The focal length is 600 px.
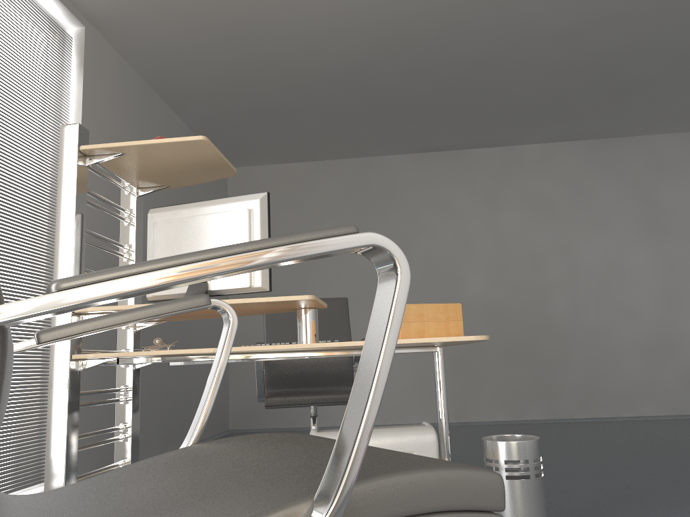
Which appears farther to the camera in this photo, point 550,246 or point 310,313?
point 550,246

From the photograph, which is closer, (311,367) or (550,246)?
(311,367)

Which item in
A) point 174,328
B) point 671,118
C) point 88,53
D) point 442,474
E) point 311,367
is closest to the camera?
point 442,474

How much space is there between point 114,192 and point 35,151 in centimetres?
79

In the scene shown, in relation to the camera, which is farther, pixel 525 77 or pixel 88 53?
pixel 525 77

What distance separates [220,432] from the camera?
6.14m

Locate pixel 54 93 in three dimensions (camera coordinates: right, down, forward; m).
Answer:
(-1.78, -1.01, 3.66)

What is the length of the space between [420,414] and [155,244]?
15.0 feet

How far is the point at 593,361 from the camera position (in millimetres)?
6168

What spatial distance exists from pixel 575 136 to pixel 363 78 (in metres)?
2.80

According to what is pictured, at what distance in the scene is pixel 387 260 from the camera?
1.93 feet

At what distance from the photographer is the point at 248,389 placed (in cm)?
651

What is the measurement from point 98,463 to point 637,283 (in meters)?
5.34

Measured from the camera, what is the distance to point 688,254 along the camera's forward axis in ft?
20.5

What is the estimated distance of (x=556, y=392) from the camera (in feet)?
20.2

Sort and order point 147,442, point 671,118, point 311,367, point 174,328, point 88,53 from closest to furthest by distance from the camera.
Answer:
1. point 311,367
2. point 88,53
3. point 147,442
4. point 174,328
5. point 671,118

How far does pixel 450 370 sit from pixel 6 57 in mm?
4832

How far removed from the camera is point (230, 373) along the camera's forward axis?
21.5ft

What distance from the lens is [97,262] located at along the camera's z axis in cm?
391

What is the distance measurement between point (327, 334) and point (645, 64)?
11.9ft

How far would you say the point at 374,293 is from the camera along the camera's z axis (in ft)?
21.5

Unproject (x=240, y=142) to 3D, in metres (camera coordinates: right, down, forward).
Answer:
(-1.09, -1.21, 6.21)

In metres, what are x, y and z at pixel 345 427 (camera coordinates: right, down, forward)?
(0.00, 0.16, 0.56)
